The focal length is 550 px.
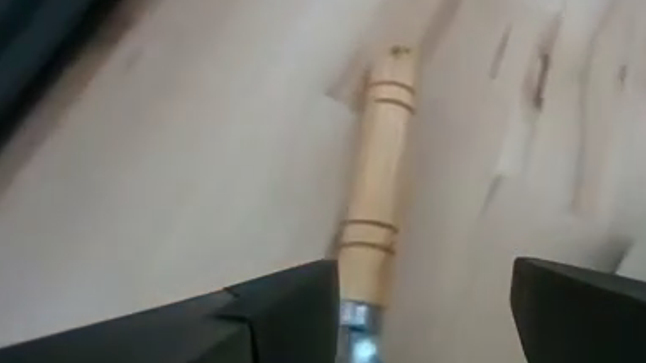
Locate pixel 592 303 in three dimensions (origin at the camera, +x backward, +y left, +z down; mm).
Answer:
(-84, -43, 20)

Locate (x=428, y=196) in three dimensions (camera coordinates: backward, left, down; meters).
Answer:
(-0.186, -0.037, 0.005)

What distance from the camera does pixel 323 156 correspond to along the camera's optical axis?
0.182 meters

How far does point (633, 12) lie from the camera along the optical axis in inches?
9.66

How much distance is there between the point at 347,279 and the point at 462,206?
2.12 inches

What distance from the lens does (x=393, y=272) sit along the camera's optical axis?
0.557 ft

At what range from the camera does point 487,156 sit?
19.8 centimetres

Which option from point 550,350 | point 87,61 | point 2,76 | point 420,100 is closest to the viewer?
point 550,350

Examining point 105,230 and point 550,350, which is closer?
point 550,350

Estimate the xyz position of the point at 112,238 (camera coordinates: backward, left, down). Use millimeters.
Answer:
(-157, 57, 16)

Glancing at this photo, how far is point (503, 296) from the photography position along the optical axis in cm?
18.0

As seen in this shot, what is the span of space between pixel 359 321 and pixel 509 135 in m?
0.097

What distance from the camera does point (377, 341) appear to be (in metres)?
0.159

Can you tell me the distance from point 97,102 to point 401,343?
0.382 feet

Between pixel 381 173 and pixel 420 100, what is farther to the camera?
pixel 420 100

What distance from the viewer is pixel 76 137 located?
0.164 m

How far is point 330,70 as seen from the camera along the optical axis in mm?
194

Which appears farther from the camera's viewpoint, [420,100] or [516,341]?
[420,100]

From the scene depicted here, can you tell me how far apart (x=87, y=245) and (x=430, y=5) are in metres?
0.150

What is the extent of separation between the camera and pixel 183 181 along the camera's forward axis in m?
0.167

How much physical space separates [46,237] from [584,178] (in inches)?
7.23

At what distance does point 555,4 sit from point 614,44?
3.3 cm

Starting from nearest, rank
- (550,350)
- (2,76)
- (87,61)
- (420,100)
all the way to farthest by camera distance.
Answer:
(550,350) < (2,76) < (87,61) < (420,100)
